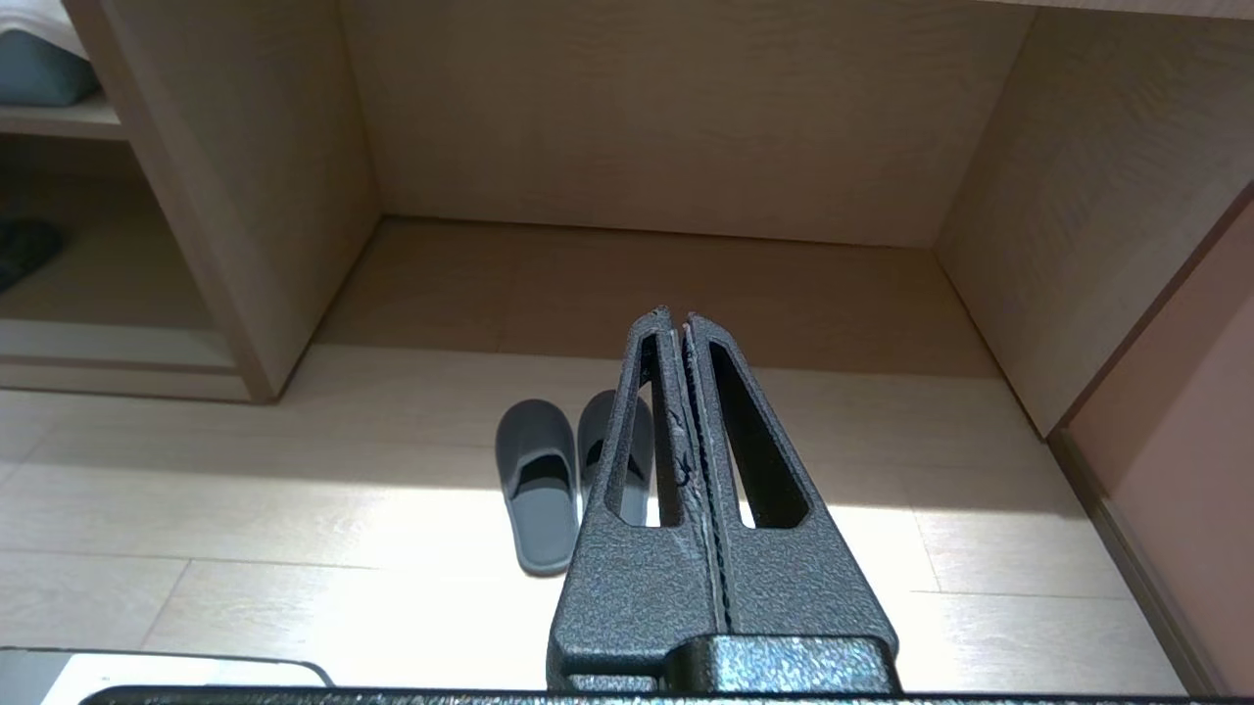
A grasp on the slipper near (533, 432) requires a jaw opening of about 3.7 in.
